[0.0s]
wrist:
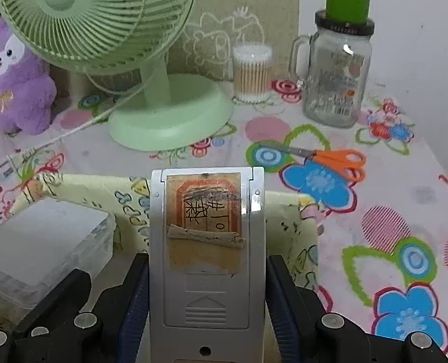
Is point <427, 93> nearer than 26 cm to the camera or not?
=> no
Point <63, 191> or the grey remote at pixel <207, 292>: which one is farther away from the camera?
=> point <63, 191>
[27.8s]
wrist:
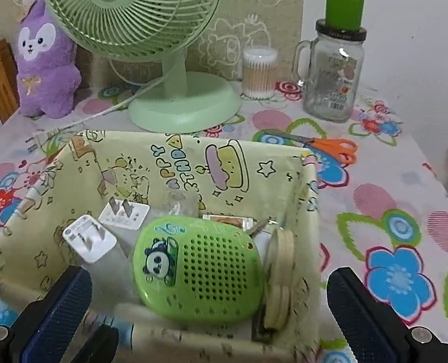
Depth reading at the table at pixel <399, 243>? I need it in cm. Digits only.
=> 26.9
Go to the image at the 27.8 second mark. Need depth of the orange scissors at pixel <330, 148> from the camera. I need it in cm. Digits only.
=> 38.3
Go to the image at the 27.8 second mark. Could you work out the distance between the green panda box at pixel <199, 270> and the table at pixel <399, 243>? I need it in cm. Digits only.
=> 21.0
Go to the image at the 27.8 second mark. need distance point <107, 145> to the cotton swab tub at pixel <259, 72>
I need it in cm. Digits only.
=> 29.0
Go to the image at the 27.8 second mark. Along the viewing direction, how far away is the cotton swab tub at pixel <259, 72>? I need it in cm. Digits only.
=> 44.8
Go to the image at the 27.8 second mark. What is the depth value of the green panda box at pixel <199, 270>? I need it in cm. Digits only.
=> 19.2
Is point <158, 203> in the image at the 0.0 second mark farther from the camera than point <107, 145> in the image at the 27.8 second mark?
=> no
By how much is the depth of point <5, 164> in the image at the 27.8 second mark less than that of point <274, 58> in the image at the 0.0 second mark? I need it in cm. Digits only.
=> 7.8
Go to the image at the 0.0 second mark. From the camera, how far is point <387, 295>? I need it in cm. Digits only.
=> 21.7
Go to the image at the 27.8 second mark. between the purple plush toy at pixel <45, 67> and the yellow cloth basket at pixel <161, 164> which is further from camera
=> purple plush toy
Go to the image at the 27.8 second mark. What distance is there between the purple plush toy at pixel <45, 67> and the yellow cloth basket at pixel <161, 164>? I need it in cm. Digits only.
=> 33.7
